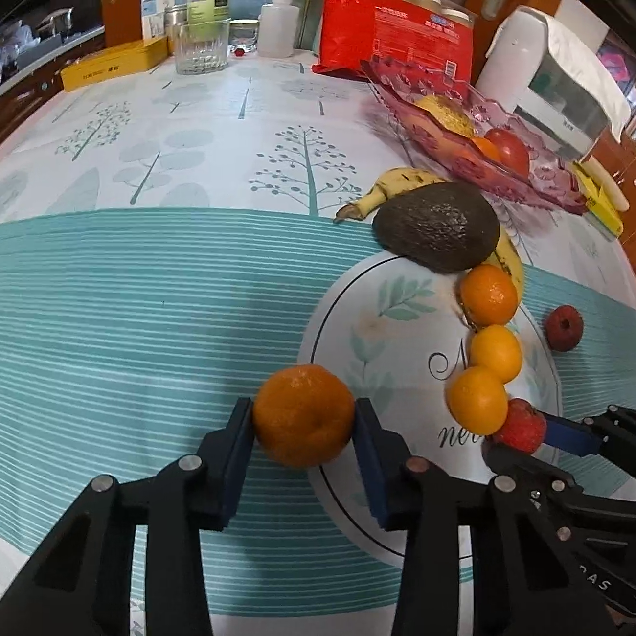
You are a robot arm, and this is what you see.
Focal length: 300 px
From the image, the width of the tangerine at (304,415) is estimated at 4cm.
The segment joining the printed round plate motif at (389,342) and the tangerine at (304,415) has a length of 8cm.
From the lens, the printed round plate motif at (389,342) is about 16cm away.
